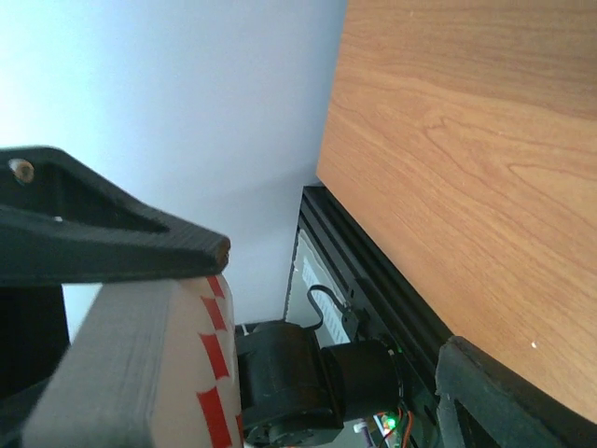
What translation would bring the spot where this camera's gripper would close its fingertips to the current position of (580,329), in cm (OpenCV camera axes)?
(13.7, 1.8, 8.2)

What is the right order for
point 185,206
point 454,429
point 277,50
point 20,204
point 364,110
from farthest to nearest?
point 185,206 > point 277,50 > point 364,110 > point 20,204 > point 454,429

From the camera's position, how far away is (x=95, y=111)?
0.43 m

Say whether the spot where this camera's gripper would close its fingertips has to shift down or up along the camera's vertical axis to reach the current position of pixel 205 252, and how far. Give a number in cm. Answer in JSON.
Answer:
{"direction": "up", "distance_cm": 2.7}

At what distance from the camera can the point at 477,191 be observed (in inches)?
9.32

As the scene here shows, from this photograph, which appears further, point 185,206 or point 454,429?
point 185,206

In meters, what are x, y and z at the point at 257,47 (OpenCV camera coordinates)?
(-0.050, -0.215, 0.444)

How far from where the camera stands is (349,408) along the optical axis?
0.941ft

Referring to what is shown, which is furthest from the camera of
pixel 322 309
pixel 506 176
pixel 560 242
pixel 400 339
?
pixel 322 309

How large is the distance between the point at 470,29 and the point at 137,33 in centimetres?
34.6

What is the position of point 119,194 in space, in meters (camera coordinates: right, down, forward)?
(-0.053, -0.009, 0.108)

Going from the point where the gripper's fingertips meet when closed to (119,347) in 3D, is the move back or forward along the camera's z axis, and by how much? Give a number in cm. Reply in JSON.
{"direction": "back", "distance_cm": 4.0}

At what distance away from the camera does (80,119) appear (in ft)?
1.42

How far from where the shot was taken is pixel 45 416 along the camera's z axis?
44mm

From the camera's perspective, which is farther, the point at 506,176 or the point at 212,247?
the point at 506,176

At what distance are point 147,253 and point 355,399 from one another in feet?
0.85

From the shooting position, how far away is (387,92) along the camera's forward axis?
0.33 m

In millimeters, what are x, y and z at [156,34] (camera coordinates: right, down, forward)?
(-161, -213, 408)

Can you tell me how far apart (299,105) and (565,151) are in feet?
1.19

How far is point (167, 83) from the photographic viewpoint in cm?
43.7

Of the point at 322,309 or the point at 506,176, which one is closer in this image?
the point at 506,176

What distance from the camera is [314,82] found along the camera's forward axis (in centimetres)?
48.6

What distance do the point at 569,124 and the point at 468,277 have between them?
109mm

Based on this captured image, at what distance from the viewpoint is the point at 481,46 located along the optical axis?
0.23 metres

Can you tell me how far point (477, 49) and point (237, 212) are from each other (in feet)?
1.29

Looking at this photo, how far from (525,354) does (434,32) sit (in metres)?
0.23

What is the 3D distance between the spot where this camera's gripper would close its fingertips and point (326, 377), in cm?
21.5
